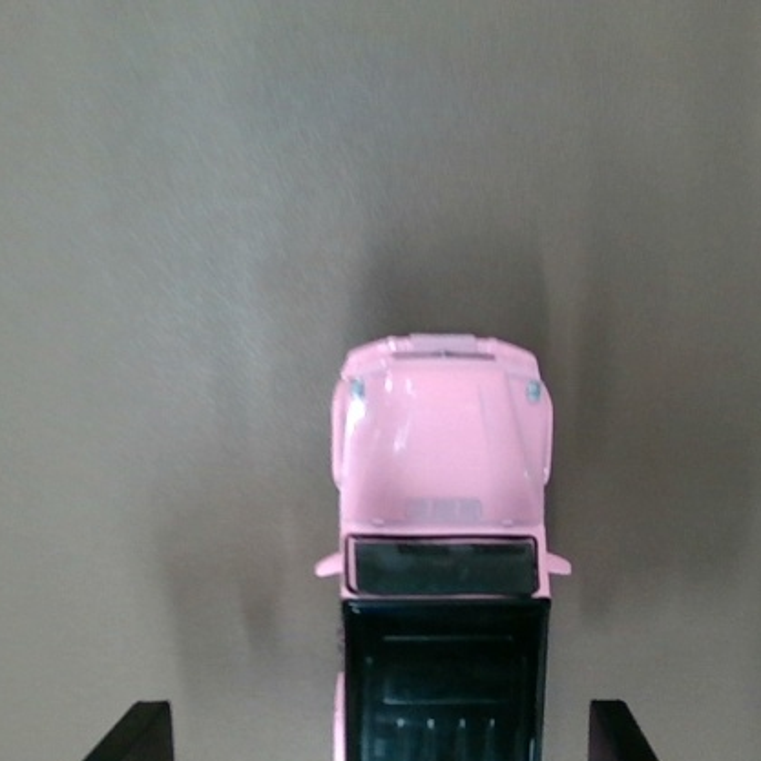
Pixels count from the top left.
[request] Please find the distance between the pink jeep toy at pixel x=442, y=586 and the gripper's fingertips. I need it in cm. Number only.
[reply] 4.2
